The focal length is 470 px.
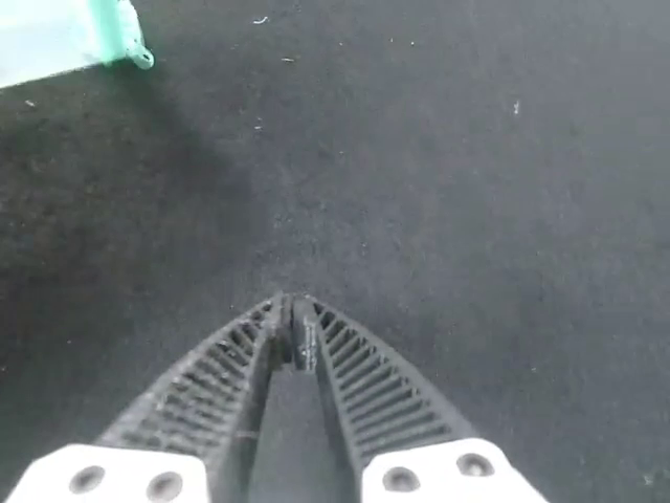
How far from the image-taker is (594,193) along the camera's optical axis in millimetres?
227

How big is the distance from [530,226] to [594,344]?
5.5 cm

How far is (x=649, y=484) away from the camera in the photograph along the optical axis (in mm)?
175

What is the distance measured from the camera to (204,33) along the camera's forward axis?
0.237 metres

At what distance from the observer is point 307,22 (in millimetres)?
249

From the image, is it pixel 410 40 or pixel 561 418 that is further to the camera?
pixel 410 40

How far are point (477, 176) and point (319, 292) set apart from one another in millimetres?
95

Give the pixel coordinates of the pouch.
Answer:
(74,33)

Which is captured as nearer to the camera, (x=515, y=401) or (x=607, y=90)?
(x=515, y=401)

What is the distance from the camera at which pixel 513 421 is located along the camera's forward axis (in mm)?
178

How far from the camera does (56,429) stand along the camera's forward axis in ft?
0.518

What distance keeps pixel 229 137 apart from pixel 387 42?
0.336ft

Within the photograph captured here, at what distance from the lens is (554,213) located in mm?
219

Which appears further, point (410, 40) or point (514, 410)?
point (410, 40)

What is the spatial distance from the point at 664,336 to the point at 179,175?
21.7cm

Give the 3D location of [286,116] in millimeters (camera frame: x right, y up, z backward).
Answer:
(-19, 60, -223)

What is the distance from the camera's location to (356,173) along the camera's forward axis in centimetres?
21.5

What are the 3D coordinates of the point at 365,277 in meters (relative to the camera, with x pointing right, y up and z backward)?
(0.016, -0.013, -0.195)
